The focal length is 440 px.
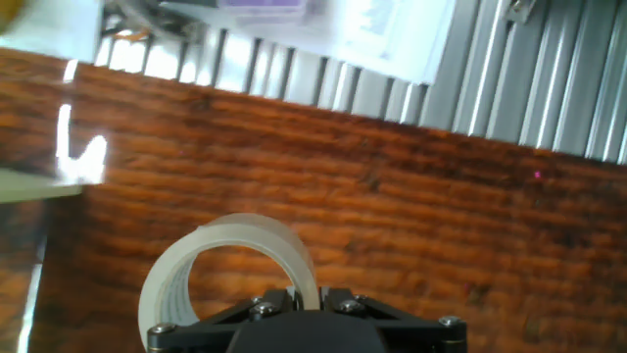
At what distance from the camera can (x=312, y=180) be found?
0.514 m

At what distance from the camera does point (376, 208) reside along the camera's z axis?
0.515 meters

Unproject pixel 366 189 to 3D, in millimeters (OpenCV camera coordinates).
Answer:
(59, 20, 515)

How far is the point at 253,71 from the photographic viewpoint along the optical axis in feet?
1.687

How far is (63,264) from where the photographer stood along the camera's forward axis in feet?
1.668

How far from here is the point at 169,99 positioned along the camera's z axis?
1.675 feet

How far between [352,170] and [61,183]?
32.0cm

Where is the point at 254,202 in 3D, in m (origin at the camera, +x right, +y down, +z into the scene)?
(-0.072, 0.035, 0.513)

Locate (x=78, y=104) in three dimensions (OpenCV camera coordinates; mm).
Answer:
(-271, -78, 508)

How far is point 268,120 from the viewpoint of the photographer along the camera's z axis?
513 mm

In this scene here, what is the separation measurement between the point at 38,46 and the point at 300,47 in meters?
0.295

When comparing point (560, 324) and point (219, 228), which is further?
point (560, 324)

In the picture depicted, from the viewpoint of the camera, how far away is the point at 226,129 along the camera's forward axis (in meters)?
0.512

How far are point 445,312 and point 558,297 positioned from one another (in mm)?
134

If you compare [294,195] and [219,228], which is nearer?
[219,228]

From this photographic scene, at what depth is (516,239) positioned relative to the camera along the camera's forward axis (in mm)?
518

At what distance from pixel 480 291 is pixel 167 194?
0.380 metres

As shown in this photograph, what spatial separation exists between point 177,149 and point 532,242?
0.425 m

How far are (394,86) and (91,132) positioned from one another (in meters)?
0.353

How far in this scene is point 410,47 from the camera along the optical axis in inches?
20.31

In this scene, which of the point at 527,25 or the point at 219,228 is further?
the point at 527,25
